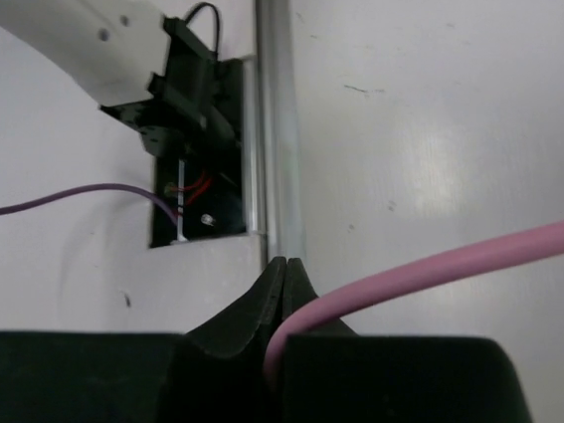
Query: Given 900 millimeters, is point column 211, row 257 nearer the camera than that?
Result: yep
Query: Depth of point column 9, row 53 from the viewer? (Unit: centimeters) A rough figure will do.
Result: 59 centimeters
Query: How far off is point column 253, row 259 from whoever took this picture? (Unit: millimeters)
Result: 372 millimeters
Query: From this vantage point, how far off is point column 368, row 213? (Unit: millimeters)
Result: 352 millimeters
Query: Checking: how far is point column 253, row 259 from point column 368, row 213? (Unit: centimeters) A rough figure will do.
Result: 12 centimeters
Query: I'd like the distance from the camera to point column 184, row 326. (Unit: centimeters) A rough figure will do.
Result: 38 centimeters
